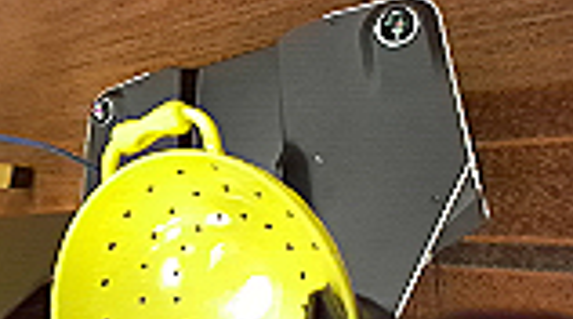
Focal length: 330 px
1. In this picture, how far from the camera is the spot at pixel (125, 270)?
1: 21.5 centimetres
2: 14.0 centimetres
2
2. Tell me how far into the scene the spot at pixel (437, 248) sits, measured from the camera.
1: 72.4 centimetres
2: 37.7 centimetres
2
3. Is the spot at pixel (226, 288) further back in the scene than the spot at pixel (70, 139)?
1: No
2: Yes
1
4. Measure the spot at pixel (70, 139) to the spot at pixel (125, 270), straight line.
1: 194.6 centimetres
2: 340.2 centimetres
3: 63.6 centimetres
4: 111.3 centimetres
4
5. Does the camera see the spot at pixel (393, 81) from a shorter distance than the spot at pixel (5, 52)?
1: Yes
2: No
1
